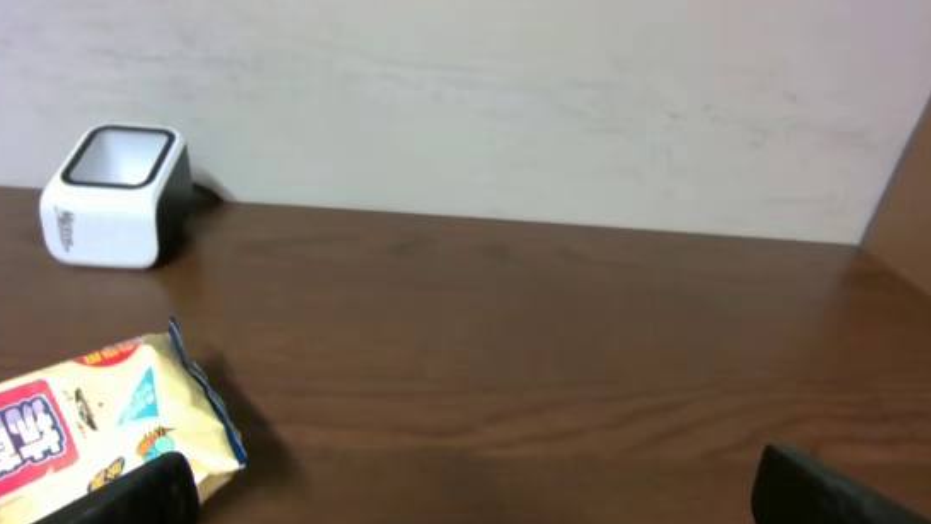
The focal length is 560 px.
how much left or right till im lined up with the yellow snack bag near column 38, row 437 Left by 17.9 cm.
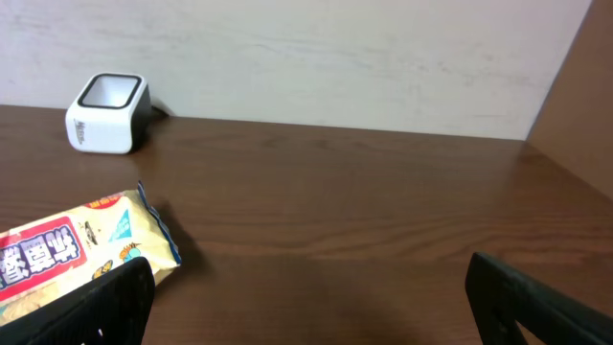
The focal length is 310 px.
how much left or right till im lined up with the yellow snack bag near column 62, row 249 Left by 18.1 cm.
